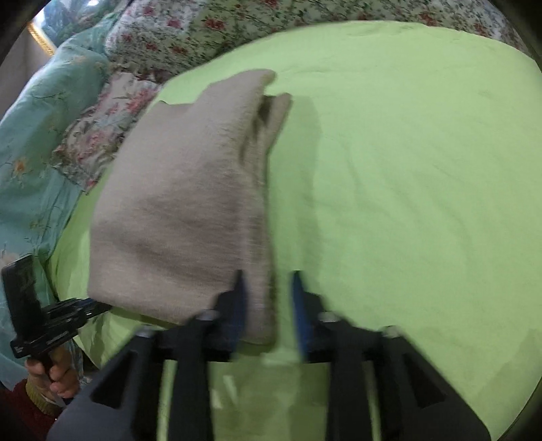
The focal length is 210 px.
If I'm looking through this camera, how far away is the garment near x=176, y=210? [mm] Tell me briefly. About 140 millimetres from the camera.
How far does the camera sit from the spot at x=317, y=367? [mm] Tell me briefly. About 98 millimetres from the camera.
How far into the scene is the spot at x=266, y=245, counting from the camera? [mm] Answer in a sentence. I'd estimate 130 millimetres.
